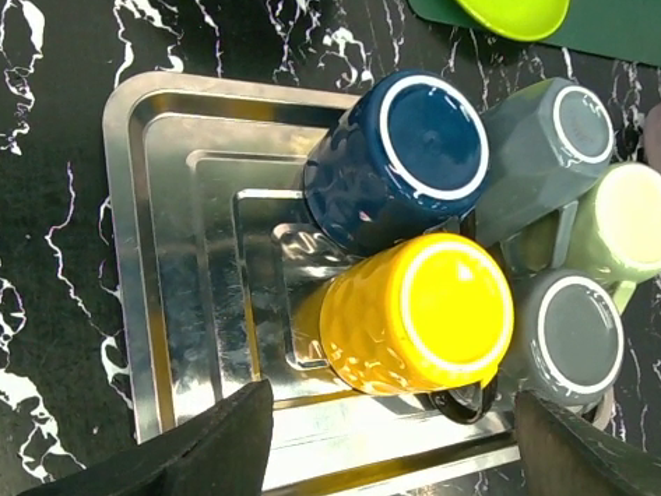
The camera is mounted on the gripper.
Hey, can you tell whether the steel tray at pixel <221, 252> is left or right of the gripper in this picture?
Left.
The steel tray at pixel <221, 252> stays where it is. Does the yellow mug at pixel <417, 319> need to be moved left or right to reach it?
Left.
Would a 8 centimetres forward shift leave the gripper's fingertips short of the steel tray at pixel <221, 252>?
Yes.
